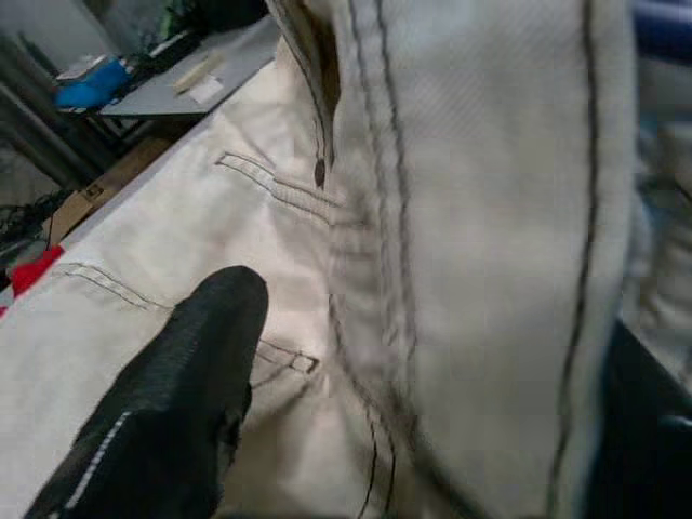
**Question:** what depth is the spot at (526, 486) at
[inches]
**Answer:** 2.6

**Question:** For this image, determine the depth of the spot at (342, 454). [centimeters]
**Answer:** 11.1

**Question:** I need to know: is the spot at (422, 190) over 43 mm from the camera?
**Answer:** Yes.

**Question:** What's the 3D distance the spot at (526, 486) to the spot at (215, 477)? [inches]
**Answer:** 1.8

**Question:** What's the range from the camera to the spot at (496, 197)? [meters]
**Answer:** 0.062

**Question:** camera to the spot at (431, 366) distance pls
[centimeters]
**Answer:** 7.0

